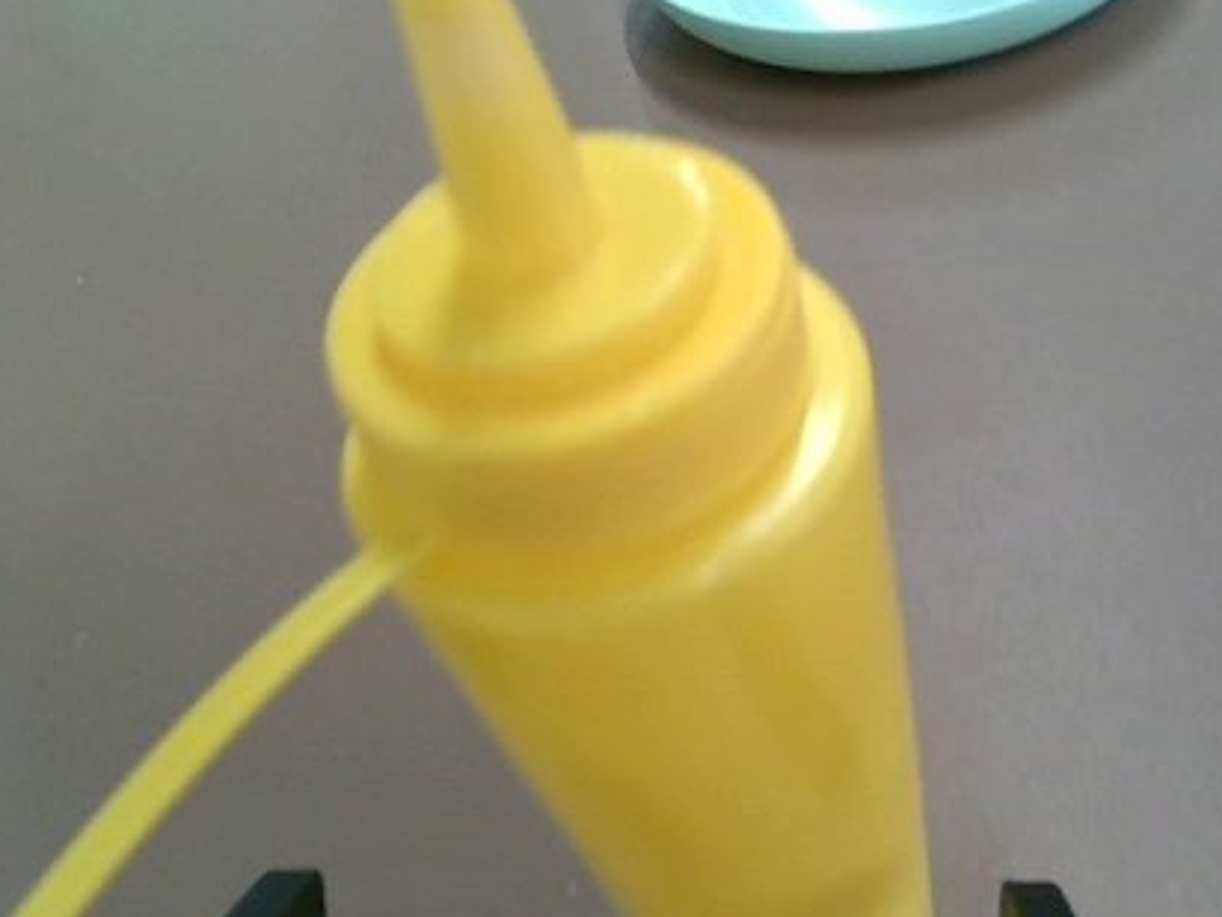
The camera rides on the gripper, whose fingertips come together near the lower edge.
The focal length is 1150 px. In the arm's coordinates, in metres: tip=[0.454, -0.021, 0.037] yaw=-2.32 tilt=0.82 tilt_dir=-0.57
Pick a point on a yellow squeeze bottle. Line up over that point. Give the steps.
Yellow squeeze bottle: at (606, 399)
Going straight down, the gripper lands at: (673, 903)
Offset right in the picture ≈ 0.022 m, ignoring height (the point only appears left of the landing spot because of the viewpoint)
Offset up in the picture ≈ -0.003 m
Picture right, in the arm's axes = (cos(yaw), sin(yaw)) = (cos(-2.32), sin(-2.32)) = (-0.681, -0.732)
Picture up, in the arm's axes = (-sin(yaw), cos(yaw)) = (0.732, -0.681)
Move = offset right × picture right + offset up × picture up = 0.022 × (-0.681, -0.732) + (-0.003) × (0.732, -0.681) = (-0.017, -0.014) m
New position = tip + move = (0.454, -0.021) + (-0.017, -0.014) = (0.437, -0.035) m
Distance to move = √((-0.017)² + (-0.014)²) = 0.022 m
Lined up before the move (within 0.02 m)? 0.022 ≥ 0.02, so no
